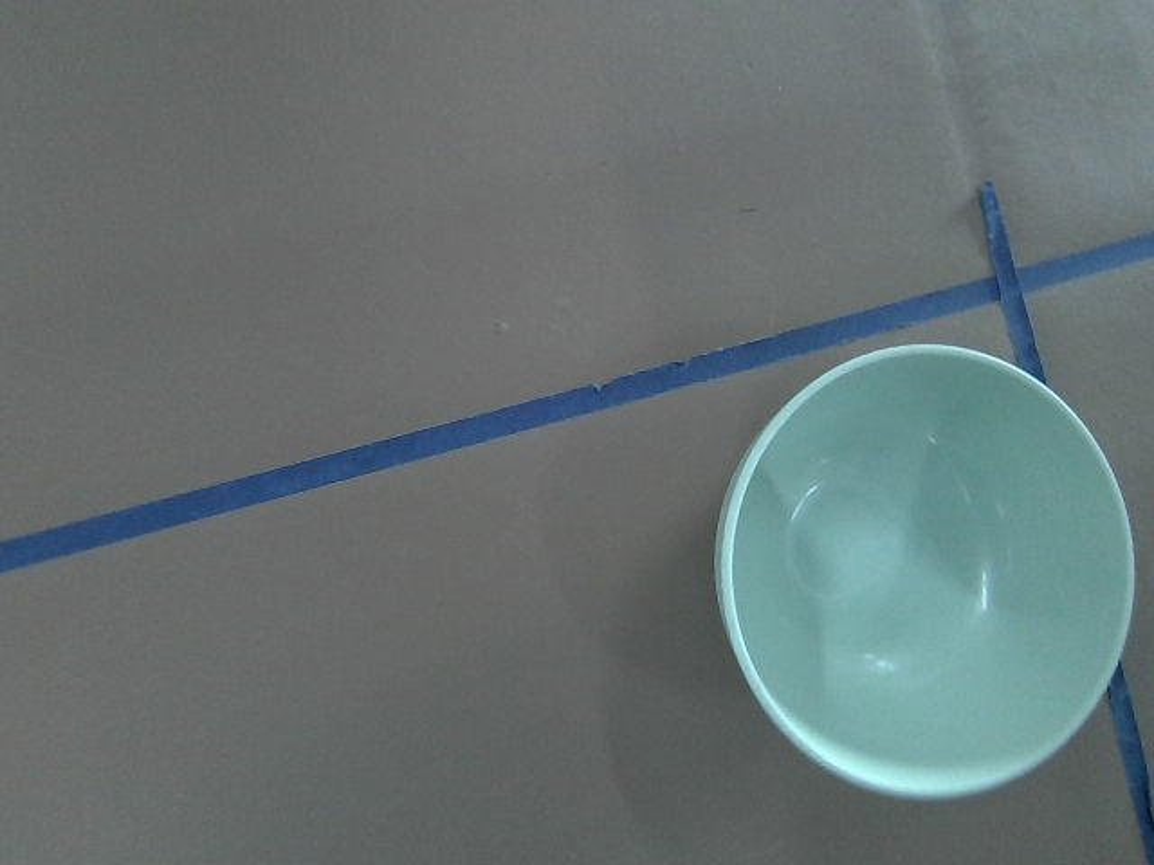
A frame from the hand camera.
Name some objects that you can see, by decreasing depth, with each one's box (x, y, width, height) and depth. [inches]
1. blue tape: [981, 182, 173, 683], 12.7 in
2. light green bowl: [716, 346, 418, 451], 11.8 in
3. blue tape: [0, 232, 1154, 341], 10.7 in

